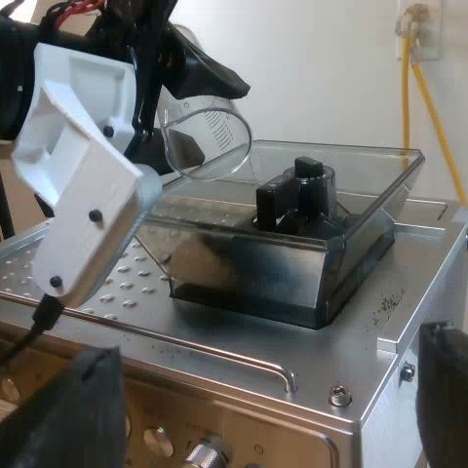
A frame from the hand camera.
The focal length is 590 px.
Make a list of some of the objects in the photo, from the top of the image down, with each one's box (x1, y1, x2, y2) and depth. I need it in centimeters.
1. white wall outlet: [396, 0, 445, 61]; 103.7 cm
2. yellow cable: [402, 35, 411, 149]; 102.8 cm

